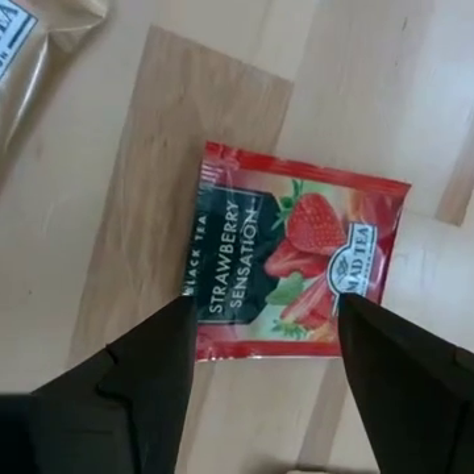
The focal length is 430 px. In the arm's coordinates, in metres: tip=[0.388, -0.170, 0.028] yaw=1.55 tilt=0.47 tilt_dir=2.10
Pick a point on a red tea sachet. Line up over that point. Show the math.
Red tea sachet: pixel (298, 267)
Going straight down, the gripper lands at: (231, 294)
Gap right in the picture ~ 0.023 m
Gap up in the picture ~ 0.006 m
Picture right, in the arm's axes = (cos(yaw), sin(yaw)) = (cos(1.55), sin(1.55)) = (0.021, 1.000)
Picture up, in the arm's axes = (-sin(yaw), cos(yaw)) = (-1.000, 0.021)
Move = gap right * picture right + gap up * picture up = 0.023 * (0.021, 1.000) + 0.006 * (-1.000, 0.021) = (-0.006, 0.023) m
Target = tip + move = (0.388, -0.170) + (-0.006, 0.023) = (0.382, -0.147) m
Length of the move = sqrt((-0.006)**2 + 0.023**2) = 0.024 m
Lined up to begin with (within 0.02 m)? 0.024 >= 0.02, so no
